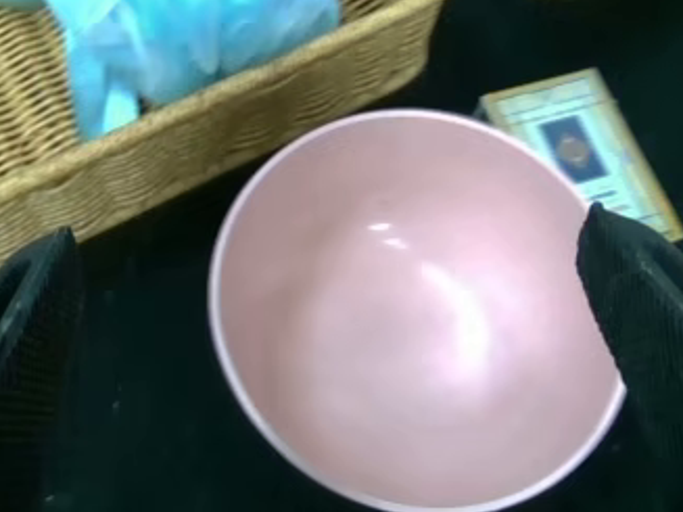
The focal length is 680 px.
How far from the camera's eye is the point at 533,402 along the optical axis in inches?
10.39

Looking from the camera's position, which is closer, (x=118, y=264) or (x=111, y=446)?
(x=111, y=446)

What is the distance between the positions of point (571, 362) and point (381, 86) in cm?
16.4

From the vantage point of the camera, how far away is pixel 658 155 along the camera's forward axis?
0.357 metres

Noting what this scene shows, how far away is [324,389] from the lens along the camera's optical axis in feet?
0.919

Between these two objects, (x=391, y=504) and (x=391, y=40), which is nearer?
(x=391, y=504)

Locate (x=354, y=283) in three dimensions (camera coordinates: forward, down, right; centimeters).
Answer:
(30.1, 1.2, 0.5)

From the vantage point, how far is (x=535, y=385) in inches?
10.62

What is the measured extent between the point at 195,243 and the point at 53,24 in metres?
0.144

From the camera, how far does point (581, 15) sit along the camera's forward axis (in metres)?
0.386

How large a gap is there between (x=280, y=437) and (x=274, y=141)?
0.156 m

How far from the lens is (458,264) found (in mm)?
303

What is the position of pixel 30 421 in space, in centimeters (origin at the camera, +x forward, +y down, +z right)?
(9.0, 2.3, -4.4)

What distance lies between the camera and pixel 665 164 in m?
0.356

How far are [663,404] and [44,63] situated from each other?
32.5 centimetres

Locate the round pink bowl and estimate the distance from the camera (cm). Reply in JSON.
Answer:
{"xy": [425, 316], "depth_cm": 30.1}

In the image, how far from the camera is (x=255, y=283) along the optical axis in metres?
0.270
